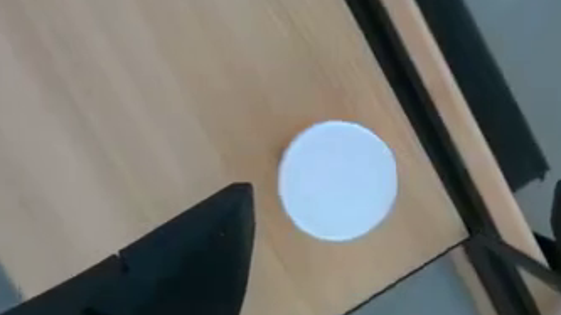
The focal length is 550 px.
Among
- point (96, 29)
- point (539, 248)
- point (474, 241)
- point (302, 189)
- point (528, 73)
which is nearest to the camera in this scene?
point (302, 189)

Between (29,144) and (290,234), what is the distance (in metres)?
0.126

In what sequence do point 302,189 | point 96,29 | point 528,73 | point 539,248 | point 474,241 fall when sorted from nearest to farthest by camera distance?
point 302,189 → point 96,29 → point 474,241 → point 539,248 → point 528,73

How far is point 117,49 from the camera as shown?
26.6 cm

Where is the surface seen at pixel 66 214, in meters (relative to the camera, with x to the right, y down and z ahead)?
(-0.097, 0.026, 0.273)

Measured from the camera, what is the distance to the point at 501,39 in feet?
3.668

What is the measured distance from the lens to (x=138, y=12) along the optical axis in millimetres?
265

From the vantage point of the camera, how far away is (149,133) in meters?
0.270

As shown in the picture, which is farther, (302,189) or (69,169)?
(69,169)

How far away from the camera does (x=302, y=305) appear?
280 mm

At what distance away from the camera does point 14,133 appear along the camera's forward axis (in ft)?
0.881

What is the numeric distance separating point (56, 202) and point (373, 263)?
0.152m

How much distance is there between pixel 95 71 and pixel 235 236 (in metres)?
0.194

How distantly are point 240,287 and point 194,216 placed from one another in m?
0.016

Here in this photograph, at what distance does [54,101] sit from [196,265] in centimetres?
21.1

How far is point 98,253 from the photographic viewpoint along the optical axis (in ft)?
0.901

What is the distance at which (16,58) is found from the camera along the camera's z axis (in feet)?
0.870

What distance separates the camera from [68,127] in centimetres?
26.9

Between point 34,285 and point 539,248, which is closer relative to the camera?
point 34,285

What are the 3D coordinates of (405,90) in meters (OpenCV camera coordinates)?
(0.067, -0.036, 0.287)

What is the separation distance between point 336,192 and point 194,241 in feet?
0.427

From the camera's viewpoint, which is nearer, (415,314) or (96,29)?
(96,29)

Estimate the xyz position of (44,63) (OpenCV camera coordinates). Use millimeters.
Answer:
(-106, -43, 266)
